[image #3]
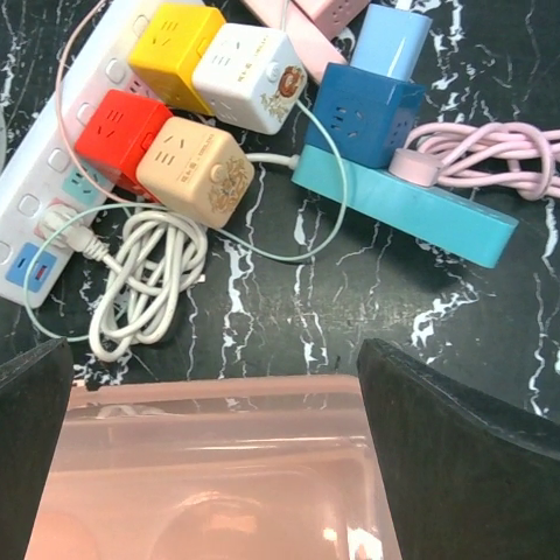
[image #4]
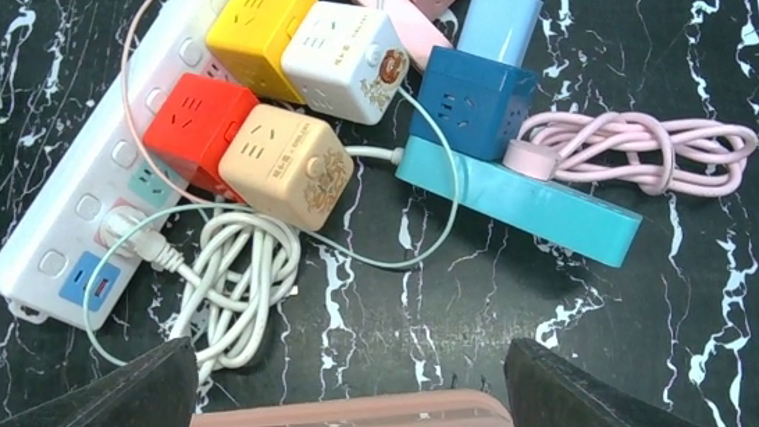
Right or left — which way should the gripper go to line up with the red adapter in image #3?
Left

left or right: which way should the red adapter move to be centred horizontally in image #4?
Right

